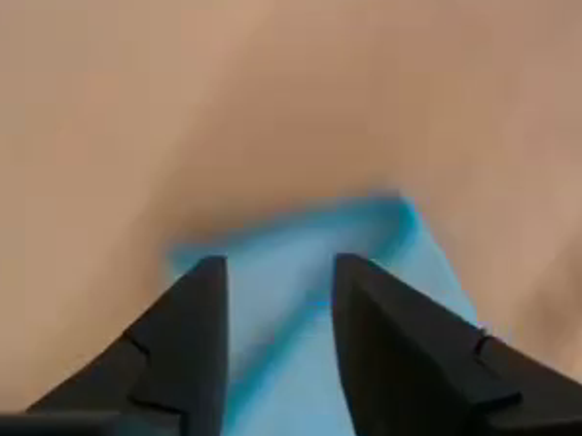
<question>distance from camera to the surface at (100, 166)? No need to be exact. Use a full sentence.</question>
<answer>In camera coordinates, the surface at (100, 166) has a depth of 22 centimetres.</answer>
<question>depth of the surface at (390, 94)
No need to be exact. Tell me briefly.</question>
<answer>The surface at (390, 94) is at a depth of 23 centimetres.</answer>
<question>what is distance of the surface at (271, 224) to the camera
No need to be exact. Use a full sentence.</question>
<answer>The photo places the surface at (271, 224) at a depth of 23 centimetres.</answer>
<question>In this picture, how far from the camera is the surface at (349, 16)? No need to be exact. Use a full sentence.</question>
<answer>The camera sees the surface at (349, 16) at a depth of 22 centimetres.</answer>
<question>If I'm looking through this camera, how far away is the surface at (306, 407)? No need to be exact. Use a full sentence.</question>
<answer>Looking through the camera, the surface at (306, 407) is about 25 centimetres away.</answer>
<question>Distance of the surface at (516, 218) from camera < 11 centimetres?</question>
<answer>nope</answer>
